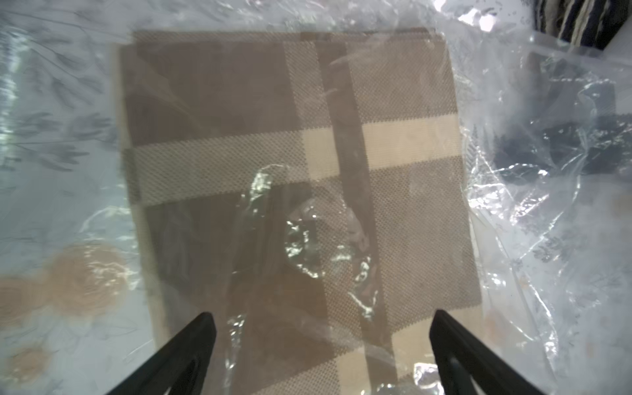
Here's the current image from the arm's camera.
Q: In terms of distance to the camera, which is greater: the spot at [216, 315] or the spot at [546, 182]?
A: the spot at [546, 182]
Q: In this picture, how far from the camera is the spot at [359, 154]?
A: 15.9 centimeters
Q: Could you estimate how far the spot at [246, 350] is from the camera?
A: 14.2 centimeters
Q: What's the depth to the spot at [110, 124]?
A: 15.3 centimeters
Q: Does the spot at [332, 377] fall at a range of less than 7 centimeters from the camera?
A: nope
